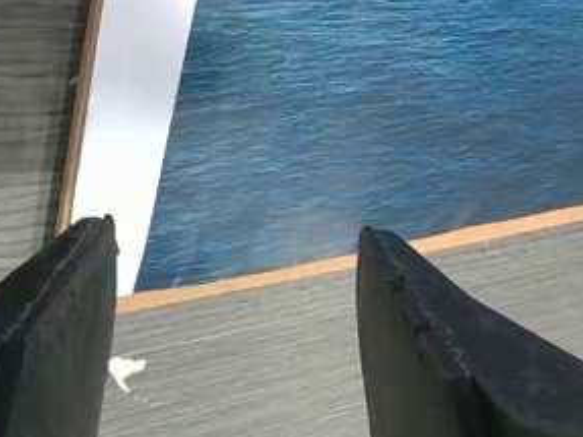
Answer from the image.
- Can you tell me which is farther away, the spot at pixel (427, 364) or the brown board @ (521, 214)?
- the brown board @ (521, 214)
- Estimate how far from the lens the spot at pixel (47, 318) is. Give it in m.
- 0.098 m
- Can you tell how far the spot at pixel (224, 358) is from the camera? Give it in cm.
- 22.7 cm
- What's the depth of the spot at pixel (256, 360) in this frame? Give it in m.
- 0.236 m
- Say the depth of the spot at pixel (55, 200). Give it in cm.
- 16.5 cm
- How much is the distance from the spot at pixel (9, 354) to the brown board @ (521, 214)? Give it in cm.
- 18.9 cm
